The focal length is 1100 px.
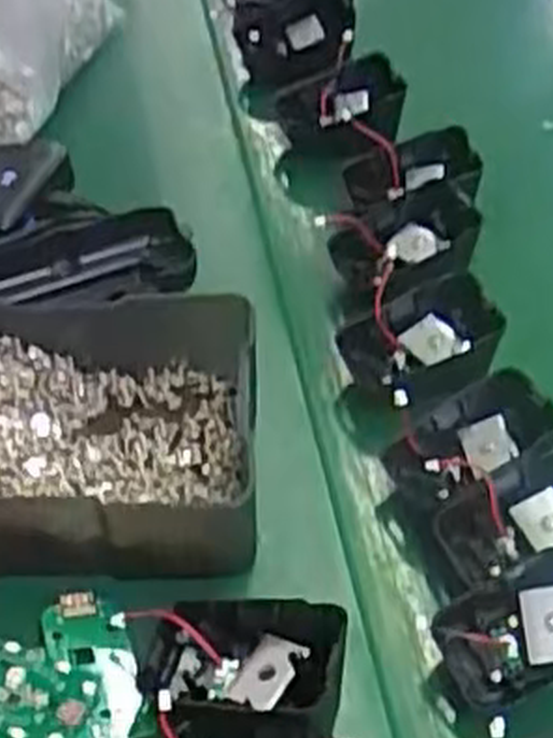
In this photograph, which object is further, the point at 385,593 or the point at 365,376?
the point at 365,376

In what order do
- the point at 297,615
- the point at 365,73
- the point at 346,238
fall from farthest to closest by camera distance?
the point at 365,73 > the point at 346,238 > the point at 297,615

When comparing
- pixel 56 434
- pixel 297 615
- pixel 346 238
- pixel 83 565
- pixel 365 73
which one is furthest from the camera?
pixel 365 73

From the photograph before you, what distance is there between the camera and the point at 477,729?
390 mm

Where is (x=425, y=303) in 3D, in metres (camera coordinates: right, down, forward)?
(0.069, -0.029, 0.514)

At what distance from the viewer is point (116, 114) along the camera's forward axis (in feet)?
2.038

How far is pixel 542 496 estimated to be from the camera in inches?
16.85

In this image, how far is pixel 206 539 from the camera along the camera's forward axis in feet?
1.313

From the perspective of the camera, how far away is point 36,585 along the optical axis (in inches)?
16.20

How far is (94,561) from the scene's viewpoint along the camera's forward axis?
1.338 feet

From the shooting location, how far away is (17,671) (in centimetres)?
37.6

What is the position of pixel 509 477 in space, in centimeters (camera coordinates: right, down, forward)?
(9.2, 4.3, 43.1)

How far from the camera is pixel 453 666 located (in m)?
0.389

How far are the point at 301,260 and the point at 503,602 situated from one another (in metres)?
0.244

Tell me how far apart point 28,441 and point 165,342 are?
7.4cm

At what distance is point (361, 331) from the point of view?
1.652 feet

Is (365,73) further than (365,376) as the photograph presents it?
Yes

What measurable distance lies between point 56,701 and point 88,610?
42 millimetres

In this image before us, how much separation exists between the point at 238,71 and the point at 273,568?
1.342 ft

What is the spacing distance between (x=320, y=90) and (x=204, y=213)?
0.109 m

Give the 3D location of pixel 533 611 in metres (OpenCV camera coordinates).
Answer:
(0.095, 0.089, 0.395)

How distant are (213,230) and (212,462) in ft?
0.574

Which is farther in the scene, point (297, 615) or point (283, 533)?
point (283, 533)
